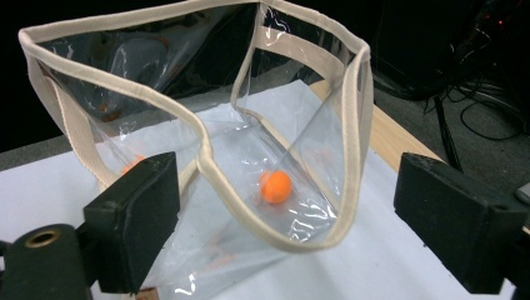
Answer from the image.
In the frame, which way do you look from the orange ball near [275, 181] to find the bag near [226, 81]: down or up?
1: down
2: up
2: up
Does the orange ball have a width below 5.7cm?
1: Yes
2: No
1: Yes
